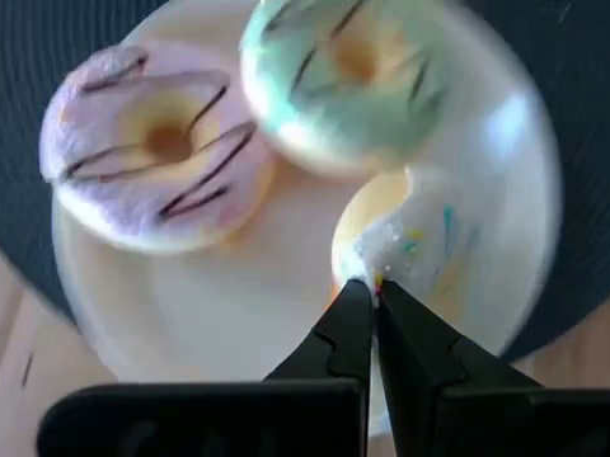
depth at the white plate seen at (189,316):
178 mm
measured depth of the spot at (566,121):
183 mm
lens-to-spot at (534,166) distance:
174 mm
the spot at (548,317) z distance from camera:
168 mm
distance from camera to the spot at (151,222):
152 mm
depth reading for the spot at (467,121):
179 mm
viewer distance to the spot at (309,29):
153 mm
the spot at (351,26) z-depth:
156 mm
